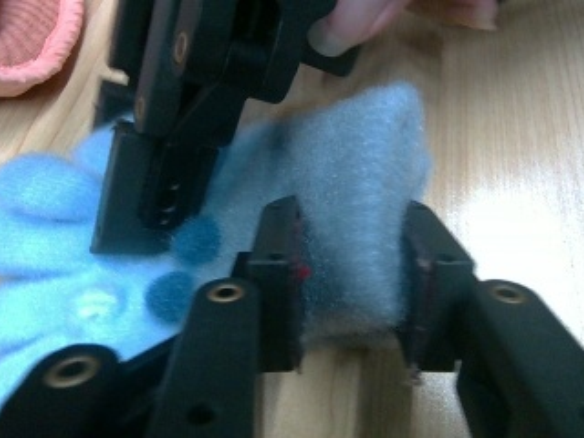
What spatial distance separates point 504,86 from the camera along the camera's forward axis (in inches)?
5.20

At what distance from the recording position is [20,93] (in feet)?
0.538

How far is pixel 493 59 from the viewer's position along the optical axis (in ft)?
0.455

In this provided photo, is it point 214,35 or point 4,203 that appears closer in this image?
point 214,35

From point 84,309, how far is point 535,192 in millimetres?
130

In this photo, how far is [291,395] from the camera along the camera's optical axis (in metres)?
0.099

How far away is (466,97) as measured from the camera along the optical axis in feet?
0.436

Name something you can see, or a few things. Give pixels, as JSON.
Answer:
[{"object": "blue fleece glove", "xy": [322, 192]}]

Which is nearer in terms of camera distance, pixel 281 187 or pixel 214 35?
pixel 214 35

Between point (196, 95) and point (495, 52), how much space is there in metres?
0.117

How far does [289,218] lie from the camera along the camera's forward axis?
0.277 ft

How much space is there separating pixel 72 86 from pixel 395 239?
162mm

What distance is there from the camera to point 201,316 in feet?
0.206

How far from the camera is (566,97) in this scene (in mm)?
125

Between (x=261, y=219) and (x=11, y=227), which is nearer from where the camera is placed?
(x=261, y=219)

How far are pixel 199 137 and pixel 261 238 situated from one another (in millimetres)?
26

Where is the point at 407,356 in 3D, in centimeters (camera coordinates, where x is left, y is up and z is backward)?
(-2.3, -2.8, -7.8)

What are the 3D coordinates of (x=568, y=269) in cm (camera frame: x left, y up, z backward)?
(-7.3, -1.3, -10.0)
